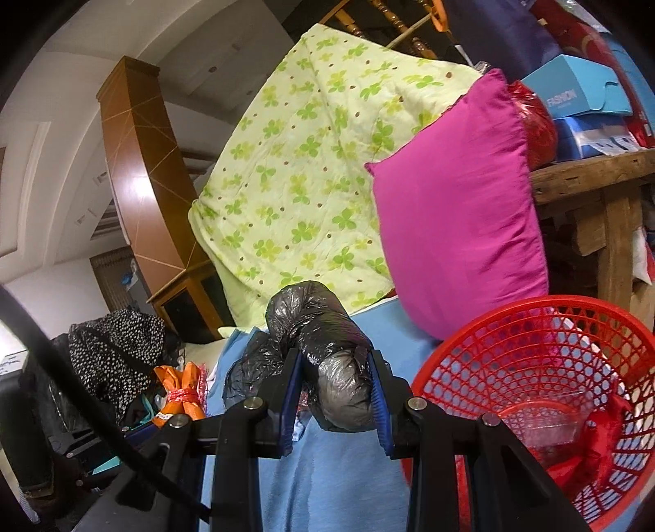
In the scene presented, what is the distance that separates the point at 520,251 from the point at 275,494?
436 mm

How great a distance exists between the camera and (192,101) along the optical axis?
77.81 inches

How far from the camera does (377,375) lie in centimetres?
9.5

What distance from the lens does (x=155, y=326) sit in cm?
100.8

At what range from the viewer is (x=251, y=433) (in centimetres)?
6.5

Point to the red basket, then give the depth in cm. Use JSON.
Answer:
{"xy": [531, 352], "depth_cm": 21.0}

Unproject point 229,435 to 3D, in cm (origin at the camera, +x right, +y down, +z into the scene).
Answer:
(-3.0, 4.3, 6.0)

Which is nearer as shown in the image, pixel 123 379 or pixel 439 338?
pixel 439 338

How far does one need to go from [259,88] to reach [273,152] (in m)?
2.638

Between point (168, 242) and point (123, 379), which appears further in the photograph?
point (168, 242)

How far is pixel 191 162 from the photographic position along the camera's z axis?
10.469ft

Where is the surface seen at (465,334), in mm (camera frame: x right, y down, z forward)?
(133, 46, 223)

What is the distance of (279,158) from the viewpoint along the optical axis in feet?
3.402

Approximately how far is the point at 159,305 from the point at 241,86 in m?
2.913

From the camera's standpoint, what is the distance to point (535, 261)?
20.8 centimetres

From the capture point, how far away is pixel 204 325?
46.06 inches

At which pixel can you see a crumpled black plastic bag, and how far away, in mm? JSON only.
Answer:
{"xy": [323, 348], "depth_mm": 116}

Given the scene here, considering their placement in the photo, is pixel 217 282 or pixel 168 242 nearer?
pixel 168 242

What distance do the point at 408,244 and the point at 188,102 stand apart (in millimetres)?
3080
